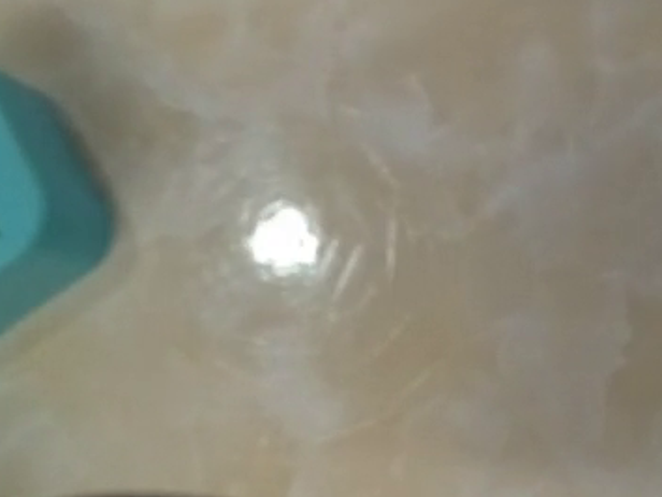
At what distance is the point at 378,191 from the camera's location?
0.195 meters

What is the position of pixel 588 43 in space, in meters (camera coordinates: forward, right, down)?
(0.191, 0.053, -0.042)

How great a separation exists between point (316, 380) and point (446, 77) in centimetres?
6.8

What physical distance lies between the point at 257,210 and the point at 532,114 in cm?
6.0

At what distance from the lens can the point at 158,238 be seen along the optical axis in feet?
0.665

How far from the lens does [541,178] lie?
0.189 meters

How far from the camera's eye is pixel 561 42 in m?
0.192

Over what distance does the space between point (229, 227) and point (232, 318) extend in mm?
19

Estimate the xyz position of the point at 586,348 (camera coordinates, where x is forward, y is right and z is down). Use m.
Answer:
(0.183, 0.050, 0.020)

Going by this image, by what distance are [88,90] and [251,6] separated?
1.62 inches

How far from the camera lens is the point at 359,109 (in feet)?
0.649

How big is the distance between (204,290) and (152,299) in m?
0.012

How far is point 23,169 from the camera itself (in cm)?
17.7

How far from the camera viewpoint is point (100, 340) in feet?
0.663

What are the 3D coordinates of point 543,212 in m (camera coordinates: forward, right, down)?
(0.188, 0.043, -0.007)

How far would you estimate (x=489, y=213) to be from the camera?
19.0cm

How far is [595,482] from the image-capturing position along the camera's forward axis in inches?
7.06

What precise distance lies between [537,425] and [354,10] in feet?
0.311
